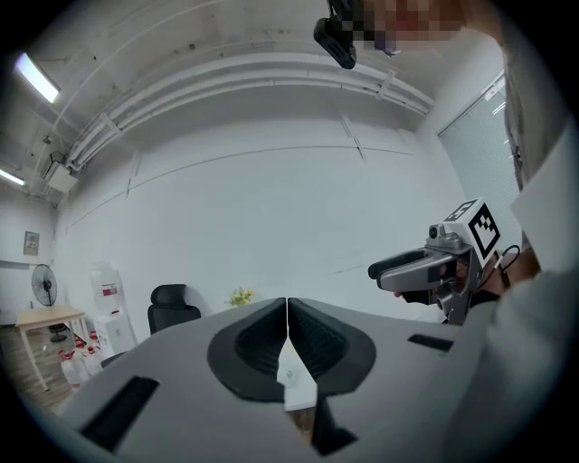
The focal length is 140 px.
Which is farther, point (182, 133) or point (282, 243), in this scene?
point (182, 133)

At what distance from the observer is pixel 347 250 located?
3.147ft

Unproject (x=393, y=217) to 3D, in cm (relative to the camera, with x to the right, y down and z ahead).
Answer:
(93.2, -12.5, 103.7)

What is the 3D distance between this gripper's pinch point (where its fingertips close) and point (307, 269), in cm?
84.4

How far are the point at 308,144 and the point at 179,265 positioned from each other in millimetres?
1474

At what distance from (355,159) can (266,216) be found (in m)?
0.97

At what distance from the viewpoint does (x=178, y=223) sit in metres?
0.91

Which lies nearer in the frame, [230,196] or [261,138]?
[230,196]

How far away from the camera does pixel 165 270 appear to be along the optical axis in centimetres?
84.5

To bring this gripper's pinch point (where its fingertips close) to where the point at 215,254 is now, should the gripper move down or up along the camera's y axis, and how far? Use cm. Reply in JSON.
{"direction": "down", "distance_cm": 11.2}

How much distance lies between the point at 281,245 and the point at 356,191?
2.496ft

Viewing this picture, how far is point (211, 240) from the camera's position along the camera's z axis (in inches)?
35.91

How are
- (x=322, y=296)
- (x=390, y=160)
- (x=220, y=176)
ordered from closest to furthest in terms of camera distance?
(x=322, y=296), (x=220, y=176), (x=390, y=160)

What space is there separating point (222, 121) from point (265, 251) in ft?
4.58

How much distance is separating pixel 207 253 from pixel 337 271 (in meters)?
0.95

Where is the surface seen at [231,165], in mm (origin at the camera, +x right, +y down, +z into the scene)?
(-479, -552, 1017)

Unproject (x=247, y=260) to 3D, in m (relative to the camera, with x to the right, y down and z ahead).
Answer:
(-0.286, 0.203, 0.906)

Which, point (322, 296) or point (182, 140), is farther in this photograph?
point (182, 140)

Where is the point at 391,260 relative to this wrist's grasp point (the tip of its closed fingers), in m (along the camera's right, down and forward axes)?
(0.153, -0.007, 0.073)

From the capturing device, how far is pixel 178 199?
945 mm

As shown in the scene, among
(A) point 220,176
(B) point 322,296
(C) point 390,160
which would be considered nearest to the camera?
(B) point 322,296

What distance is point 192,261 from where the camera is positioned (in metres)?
0.88

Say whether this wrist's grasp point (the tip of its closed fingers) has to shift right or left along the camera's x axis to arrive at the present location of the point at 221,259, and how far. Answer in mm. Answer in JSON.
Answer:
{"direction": "left", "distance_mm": 487}

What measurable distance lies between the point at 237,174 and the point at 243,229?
18.03 inches

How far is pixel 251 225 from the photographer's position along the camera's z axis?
3.107 ft

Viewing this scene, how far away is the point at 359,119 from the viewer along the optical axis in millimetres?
1237

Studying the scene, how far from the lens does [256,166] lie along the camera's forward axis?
3.362 feet
